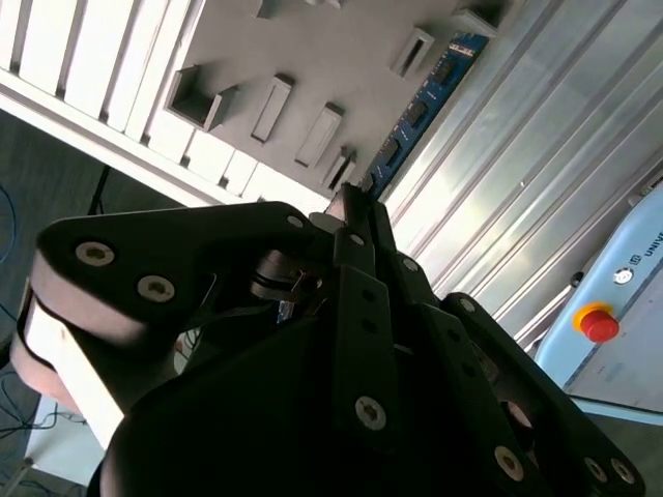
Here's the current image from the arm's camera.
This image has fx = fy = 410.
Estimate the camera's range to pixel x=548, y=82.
about 32.9cm

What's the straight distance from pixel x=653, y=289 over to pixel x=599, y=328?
about 6.7cm

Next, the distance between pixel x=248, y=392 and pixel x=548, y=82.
about 35.9cm

